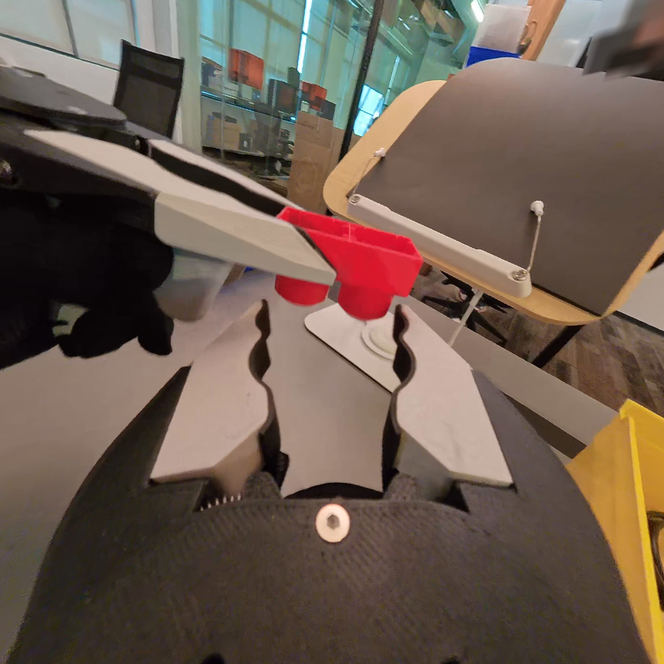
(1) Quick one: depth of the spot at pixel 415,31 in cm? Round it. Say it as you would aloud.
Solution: four hundred ten centimetres
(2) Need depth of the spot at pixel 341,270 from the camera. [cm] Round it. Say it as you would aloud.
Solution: twelve centimetres
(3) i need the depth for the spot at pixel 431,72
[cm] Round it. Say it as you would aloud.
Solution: four hundred sixteen centimetres
